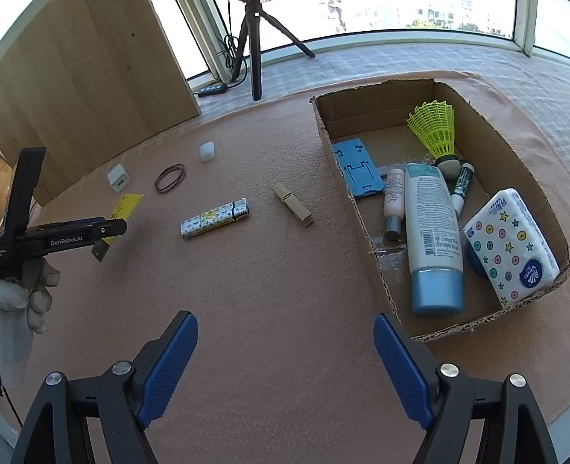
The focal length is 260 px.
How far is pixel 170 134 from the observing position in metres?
0.439

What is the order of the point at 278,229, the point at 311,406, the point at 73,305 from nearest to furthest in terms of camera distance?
the point at 311,406 → the point at 278,229 → the point at 73,305

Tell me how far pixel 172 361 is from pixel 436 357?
0.618ft

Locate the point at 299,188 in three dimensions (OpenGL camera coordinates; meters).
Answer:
(0.015, 0.047, -0.284)

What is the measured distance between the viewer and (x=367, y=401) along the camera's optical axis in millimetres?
164

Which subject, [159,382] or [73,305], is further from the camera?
[73,305]

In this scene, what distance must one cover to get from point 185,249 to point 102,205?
24.4 cm

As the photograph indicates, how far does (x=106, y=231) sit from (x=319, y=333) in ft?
0.834

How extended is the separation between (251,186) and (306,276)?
0.433 ft

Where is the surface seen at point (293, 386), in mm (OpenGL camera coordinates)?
(7, -122, -183)

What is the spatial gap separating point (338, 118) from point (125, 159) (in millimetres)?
411

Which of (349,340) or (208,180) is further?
(208,180)

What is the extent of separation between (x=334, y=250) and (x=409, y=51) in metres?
0.516

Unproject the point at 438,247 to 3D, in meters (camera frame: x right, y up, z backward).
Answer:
(0.115, -0.010, -0.173)

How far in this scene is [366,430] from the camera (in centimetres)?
15.1

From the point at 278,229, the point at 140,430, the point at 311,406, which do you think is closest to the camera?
the point at 140,430

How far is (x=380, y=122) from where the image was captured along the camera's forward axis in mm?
292

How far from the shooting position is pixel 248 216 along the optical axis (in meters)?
0.282

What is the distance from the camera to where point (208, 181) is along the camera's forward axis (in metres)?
0.330

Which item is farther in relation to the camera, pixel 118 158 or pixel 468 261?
pixel 118 158

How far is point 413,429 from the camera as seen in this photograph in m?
0.141

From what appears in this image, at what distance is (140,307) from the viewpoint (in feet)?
0.843

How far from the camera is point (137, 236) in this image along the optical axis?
315mm
